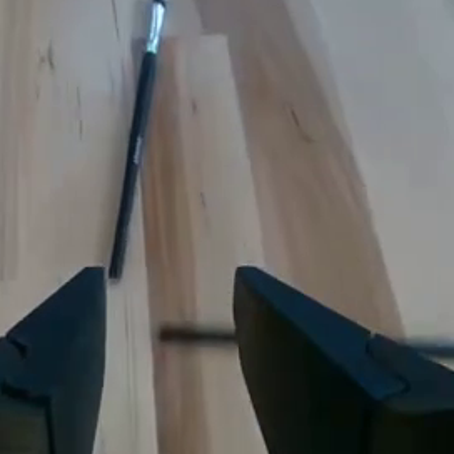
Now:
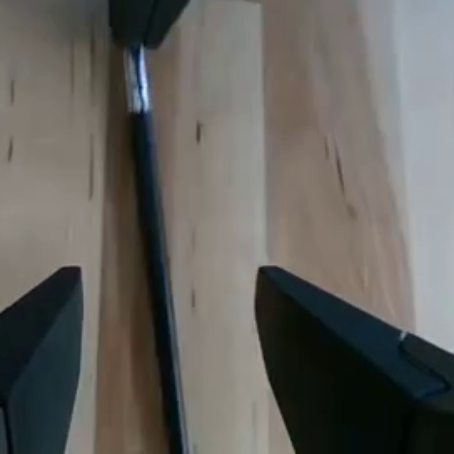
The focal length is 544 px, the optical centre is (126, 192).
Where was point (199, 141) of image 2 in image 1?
[195, 114]
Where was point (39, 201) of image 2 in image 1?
[99, 155]
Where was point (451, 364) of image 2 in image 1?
on the gripper
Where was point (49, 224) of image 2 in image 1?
[106, 166]
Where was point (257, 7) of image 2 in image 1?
[224, 37]
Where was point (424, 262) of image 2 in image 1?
[369, 166]
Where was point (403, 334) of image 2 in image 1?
on the gripper
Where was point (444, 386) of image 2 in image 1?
on the gripper
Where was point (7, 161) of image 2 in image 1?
[79, 136]
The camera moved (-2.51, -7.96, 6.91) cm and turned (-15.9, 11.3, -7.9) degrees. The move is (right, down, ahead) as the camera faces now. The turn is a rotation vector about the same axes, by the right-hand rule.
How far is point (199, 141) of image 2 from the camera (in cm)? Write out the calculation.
In image 1: (195, 114)
Lens distortion: small
Corrected for the turn = (195, 114) rotated by (15.9, -11.3, 7.9) degrees = (110, -46)
Parallax in y = -46 - 141 = -187 px
Pixels from centre = -46 - 192 = -238 px
Depth = (focal length · move down - pixels from centre · move ahead) / parallax = (544 · (-7.96) - (-238) · 6.91) / (-187) = (-4330.24 - (-1644.58)) / (-187) = -2685.66 / (-187) = 14.4 cm
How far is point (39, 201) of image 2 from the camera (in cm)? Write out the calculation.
In image 1: (99, 155)
Lens distortion: small
Corrected for the turn = (99, 155) rotated by (15.9, -11.3, 7.9) degrees = (0, -19)
Parallax in y = -19 - 201 = -220 px
Pixels from centre = -19 - 192 = -211 px
Depth = (focal length · move down - pixels from centre · move ahead) / parallax = (544 · (-7.96) - (-211) · 6.91) / (-220) = (-4330.24 - (-1458.01)) / (-220) = -2872.23 / (-220) = 13.1 cm
